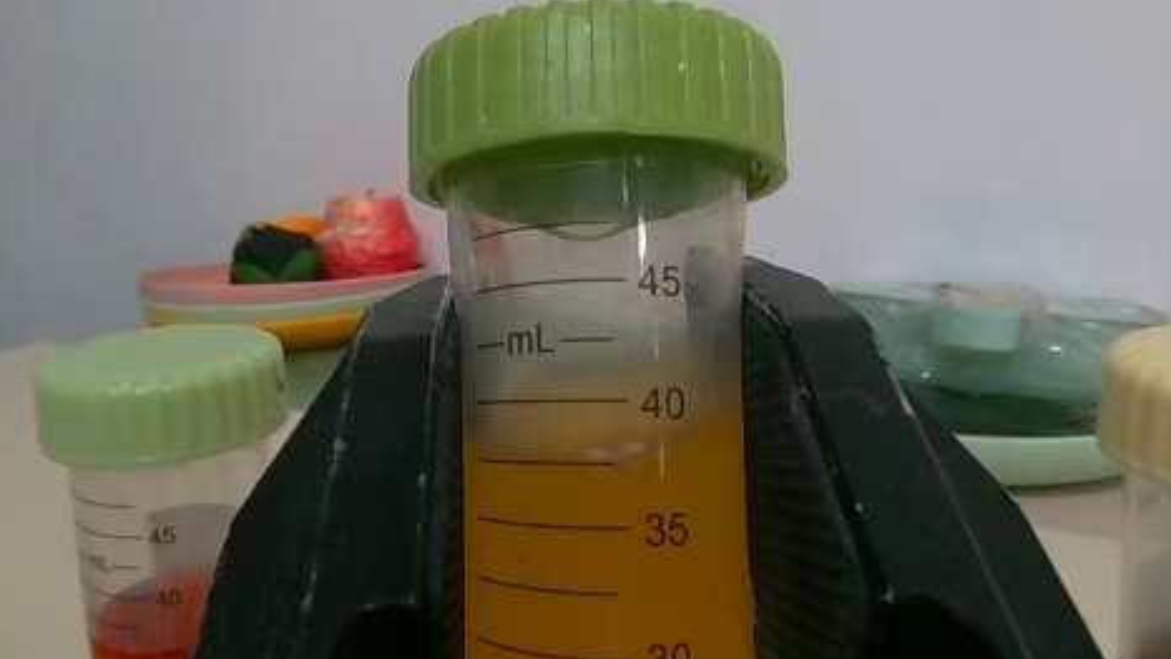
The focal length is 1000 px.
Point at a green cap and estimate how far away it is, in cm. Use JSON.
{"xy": [141, 398], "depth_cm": 13.2}
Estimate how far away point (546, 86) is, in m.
0.077
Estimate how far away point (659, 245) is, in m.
0.081
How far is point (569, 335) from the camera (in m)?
0.081
